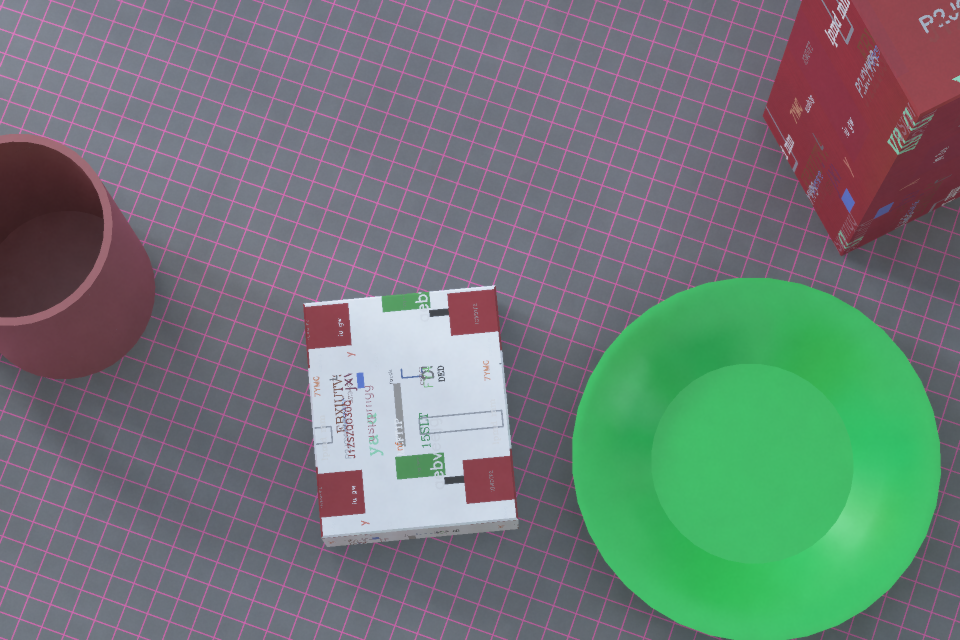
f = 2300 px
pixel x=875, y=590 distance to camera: 87.8 centimeters
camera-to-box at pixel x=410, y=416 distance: 88.5 centimeters
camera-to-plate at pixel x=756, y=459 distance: 90.5 centimeters
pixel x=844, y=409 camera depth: 90.7 centimeters
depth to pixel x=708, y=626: 87.6 centimeters
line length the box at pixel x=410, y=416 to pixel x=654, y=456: 9.9 centimeters
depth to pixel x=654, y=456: 90.6 centimeters
